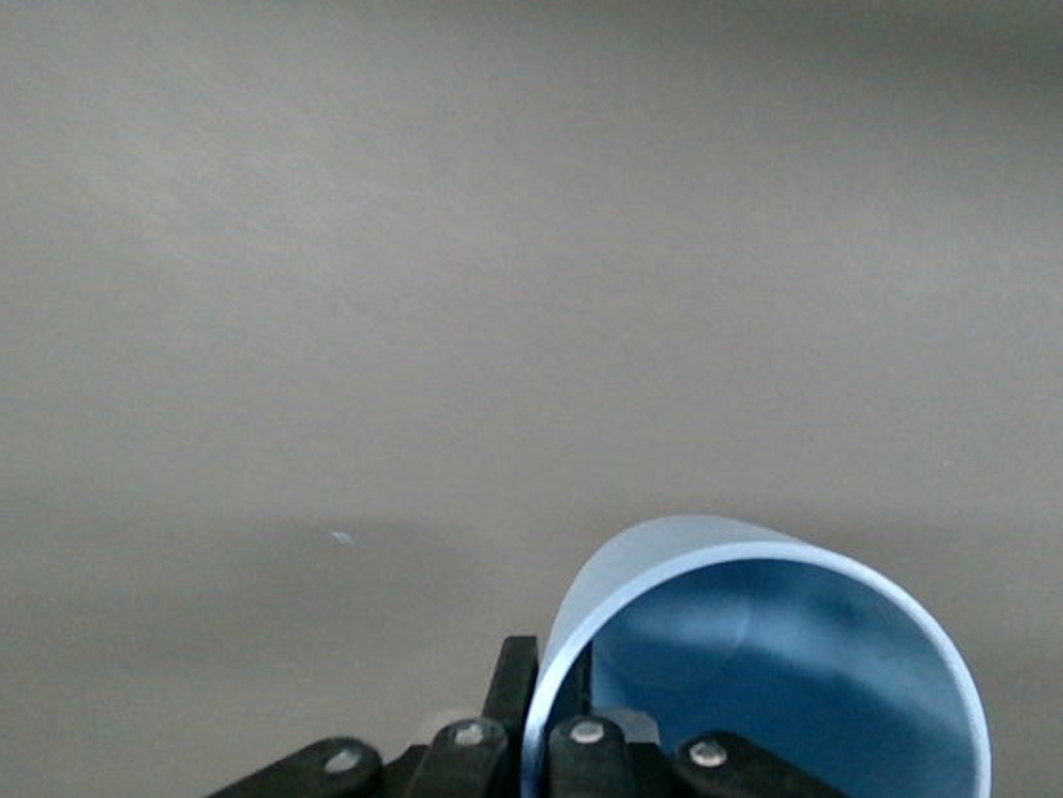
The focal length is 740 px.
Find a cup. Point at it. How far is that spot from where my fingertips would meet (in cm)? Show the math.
Where the fingertips would meet: at (549, 712), depth ≈ 16.4 cm
Cup: at (779, 702), depth ≈ 19.4 cm
Ahead = object depth - fingertip depth = 19.4 - 16.4 = 3.0 cm
Right of the fingertips ≈ 5.9 cm
Down from the fingertips ≈ 0.9 cm
Total distance = √(ahead² + right² + down²) = √(3.0² + 5.9² + 0.9²) = 6.7 cm
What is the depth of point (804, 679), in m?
0.19
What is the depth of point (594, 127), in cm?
36.9
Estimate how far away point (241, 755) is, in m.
0.39
